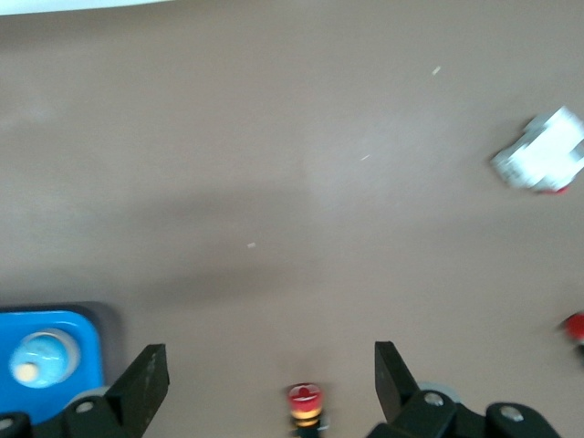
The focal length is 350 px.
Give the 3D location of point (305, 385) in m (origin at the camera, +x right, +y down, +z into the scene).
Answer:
(0.014, 0.203, 0.432)

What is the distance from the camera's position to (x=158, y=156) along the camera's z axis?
0.40 meters

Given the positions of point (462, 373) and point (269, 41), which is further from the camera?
point (462, 373)

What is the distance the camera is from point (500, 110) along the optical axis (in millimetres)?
408

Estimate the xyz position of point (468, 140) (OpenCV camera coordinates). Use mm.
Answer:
(204, -93, 410)

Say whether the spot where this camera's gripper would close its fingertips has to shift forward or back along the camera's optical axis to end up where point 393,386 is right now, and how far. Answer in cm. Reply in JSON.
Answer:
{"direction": "back", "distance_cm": 4.5}

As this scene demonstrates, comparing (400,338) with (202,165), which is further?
(400,338)

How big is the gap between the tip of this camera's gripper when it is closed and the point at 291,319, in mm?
270

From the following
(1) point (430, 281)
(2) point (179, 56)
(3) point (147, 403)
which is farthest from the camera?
(1) point (430, 281)

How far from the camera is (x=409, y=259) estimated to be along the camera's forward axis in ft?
1.39

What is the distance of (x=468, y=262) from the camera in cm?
42.5

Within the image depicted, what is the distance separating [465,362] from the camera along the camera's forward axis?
43.8 cm

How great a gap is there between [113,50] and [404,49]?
0.33 meters

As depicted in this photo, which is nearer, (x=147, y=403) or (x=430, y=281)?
(x=147, y=403)

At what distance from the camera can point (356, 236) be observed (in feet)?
1.38

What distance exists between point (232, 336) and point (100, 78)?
33.5cm

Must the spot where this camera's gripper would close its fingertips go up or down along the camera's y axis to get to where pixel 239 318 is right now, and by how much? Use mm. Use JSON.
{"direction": "down", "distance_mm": 58}

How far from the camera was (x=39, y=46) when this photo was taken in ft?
1.28

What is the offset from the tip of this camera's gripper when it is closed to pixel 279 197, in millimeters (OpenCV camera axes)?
(-6, -86, 249)

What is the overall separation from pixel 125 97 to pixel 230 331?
0.30m

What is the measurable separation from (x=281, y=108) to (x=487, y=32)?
251 millimetres

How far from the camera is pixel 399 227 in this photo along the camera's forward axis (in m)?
0.42

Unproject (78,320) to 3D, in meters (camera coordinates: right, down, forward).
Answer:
(-0.240, 0.111, 0.388)

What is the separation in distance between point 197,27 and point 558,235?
49.0cm

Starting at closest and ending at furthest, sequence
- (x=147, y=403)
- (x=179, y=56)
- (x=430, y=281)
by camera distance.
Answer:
(x=147, y=403)
(x=179, y=56)
(x=430, y=281)

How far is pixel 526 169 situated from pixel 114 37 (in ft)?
1.57

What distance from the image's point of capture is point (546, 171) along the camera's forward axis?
38.1cm
